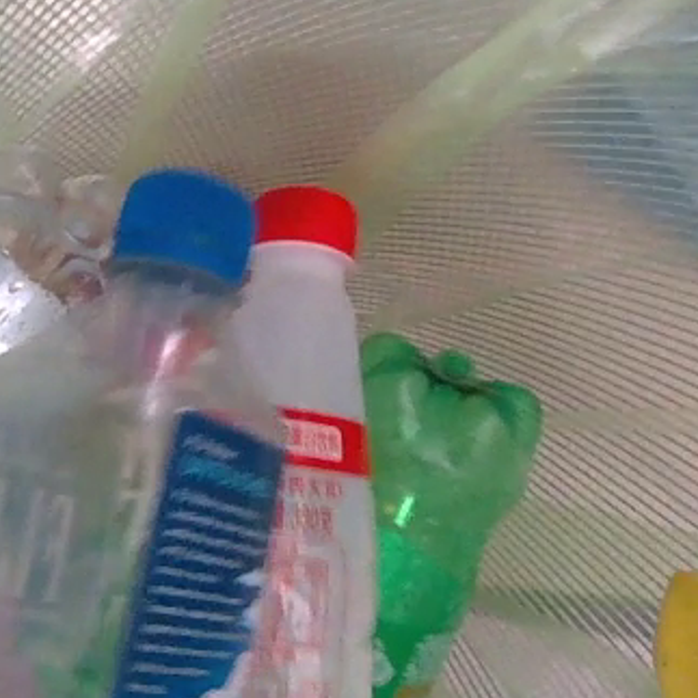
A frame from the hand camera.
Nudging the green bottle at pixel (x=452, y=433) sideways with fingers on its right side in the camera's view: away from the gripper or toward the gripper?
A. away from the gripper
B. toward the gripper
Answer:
B.
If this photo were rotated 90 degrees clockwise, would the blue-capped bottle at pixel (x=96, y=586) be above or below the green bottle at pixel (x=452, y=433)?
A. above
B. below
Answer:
A.
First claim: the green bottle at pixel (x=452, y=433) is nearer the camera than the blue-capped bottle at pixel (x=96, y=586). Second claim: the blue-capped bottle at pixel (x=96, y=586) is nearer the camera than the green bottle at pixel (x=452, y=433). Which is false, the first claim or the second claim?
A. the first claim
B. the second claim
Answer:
A.
